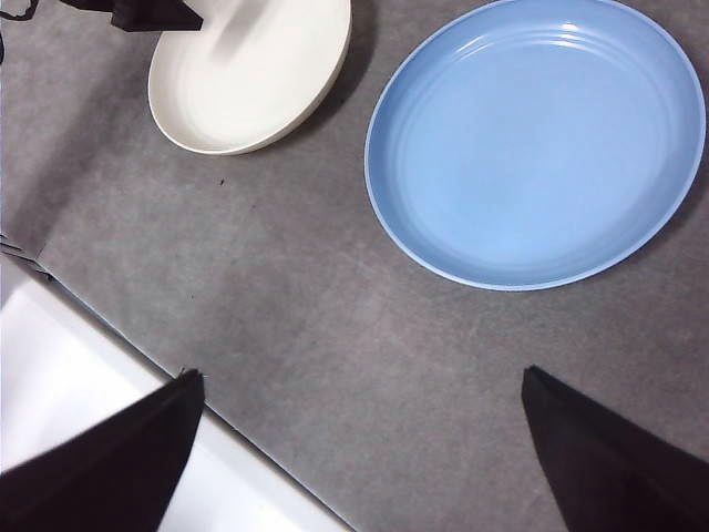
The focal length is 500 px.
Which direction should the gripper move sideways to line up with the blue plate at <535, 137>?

right

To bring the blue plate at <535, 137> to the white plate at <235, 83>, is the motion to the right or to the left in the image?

left

